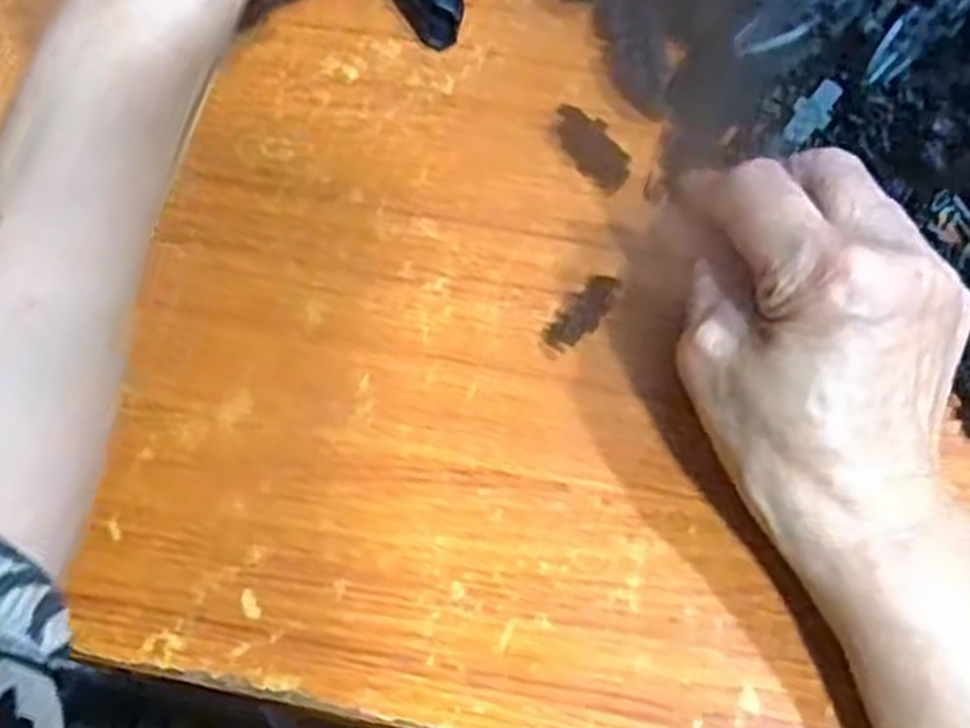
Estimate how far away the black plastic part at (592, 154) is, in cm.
39.0
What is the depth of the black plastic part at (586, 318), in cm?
36.9
